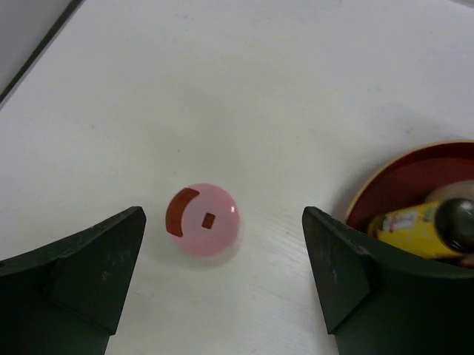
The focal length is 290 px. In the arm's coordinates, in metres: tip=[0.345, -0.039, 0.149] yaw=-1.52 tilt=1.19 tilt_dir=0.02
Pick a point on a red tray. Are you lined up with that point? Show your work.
Red tray: pixel (402, 184)
Spot straight below the gripper: (220, 223)
Gap right in the picture ≈ 0.191 m
Gap up in the picture ≈ 0.057 m
Picture right, in the arm's axes = (cos(yaw), sin(yaw)) = (cos(-1.52), sin(-1.52)) = (0.051, -0.999)
Picture up, in the arm's axes = (-sin(yaw), cos(yaw)) = (0.999, 0.051)
Move = gap right × picture right + gap up × picture up = 0.191 × (0.051, -0.999) + 0.057 × (0.999, 0.051) = (0.067, -0.188) m
Goal = tip + move = (0.345, -0.039) + (0.067, -0.188) = (0.412, -0.227) m
Length of the move = √(0.067² + (-0.188)²) = 0.200 m
Lined up (within 0.02 m)? 0.200 ≥ 0.02, so no
